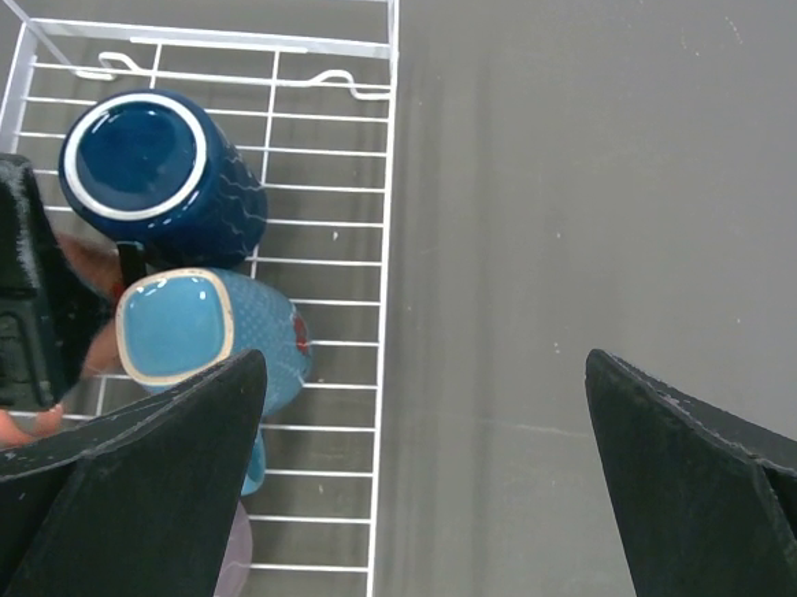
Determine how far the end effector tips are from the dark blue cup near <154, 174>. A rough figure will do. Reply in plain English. 8 inches.
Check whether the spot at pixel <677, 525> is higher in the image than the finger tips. No.
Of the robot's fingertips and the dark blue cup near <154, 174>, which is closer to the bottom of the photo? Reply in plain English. The robot's fingertips are closer to the bottom edge than the dark blue cup near <154, 174>.
